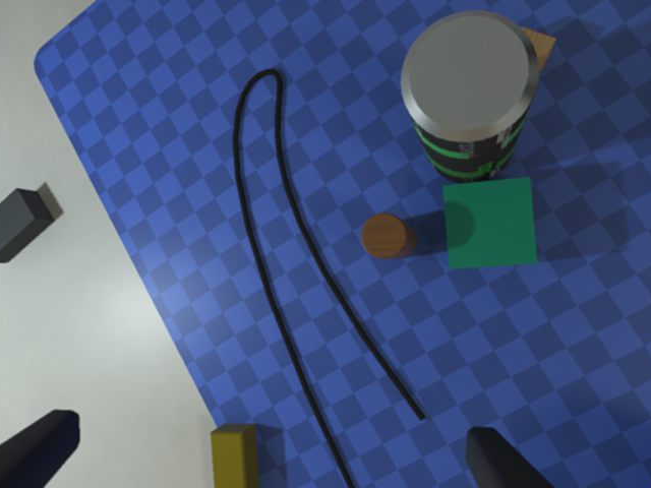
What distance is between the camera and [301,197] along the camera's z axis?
37.5cm

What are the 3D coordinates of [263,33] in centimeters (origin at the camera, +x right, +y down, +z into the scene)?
(-4.3, -14.8, 38.5)

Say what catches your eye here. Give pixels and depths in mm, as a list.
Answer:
- can (470, 93): 218 mm
- block (489, 224): 308 mm
- cylinder (389, 237): 296 mm

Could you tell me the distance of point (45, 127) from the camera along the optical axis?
1.419ft

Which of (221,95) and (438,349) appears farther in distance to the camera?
(221,95)

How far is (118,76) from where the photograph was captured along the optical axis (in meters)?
0.415

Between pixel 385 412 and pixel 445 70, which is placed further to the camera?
pixel 385 412

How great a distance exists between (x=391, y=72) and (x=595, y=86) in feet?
0.401

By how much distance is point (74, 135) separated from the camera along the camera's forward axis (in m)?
0.424

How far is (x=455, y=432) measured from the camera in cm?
34.4

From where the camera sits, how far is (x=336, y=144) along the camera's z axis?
37.0cm

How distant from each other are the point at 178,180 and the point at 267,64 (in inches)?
4.10

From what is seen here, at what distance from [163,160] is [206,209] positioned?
0.052 metres

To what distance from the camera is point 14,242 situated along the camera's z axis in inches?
16.45

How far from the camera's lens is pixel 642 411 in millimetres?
319

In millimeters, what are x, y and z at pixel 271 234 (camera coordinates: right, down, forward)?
(-38, -7, 379)

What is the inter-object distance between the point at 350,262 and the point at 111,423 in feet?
0.719
